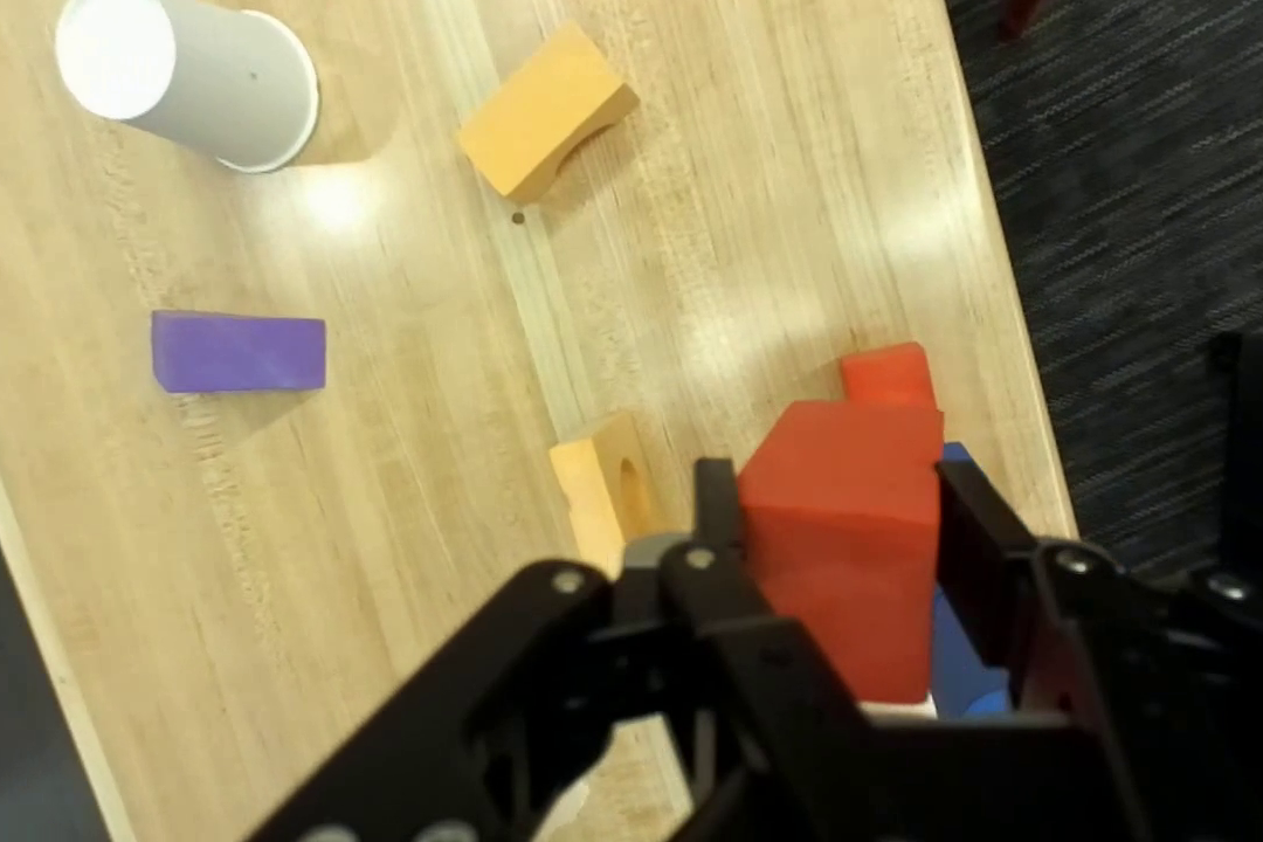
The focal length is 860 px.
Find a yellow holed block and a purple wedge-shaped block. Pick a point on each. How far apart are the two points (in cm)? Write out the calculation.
Yellow holed block: at (565, 97), depth ≈ 38.2 cm
Purple wedge-shaped block: at (221, 352), depth ≈ 43.0 cm
Gap in the image plane ≈ 21.0 cm
Depth gap = 43.0 − 38.2 = 4.8 cm
Distance = √(gap in the image plane² + depth gap²) = √(21.0² + 4.8²) = 21.5 cm
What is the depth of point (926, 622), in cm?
15.1
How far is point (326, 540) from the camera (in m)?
0.483
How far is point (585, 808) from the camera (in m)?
0.479
